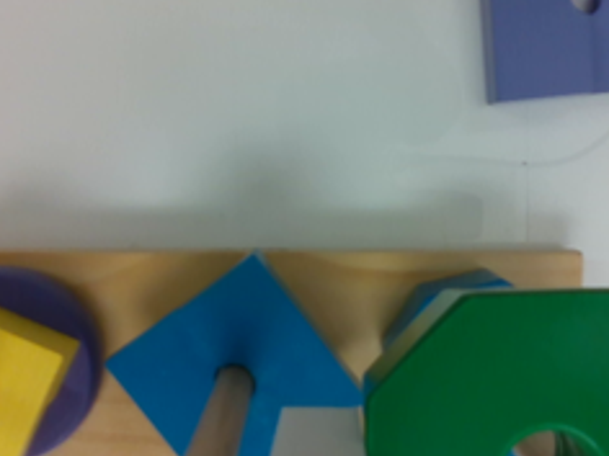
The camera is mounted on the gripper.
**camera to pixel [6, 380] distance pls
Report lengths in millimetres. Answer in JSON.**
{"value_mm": 290}

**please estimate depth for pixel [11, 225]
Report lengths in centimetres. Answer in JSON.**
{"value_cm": 34.4}

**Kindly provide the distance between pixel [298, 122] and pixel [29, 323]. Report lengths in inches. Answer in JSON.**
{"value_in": 5.2}

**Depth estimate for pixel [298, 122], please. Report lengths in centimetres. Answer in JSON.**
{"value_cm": 33.6}

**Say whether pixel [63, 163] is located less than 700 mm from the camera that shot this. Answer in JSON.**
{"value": true}

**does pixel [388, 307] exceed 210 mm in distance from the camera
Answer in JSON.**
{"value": true}

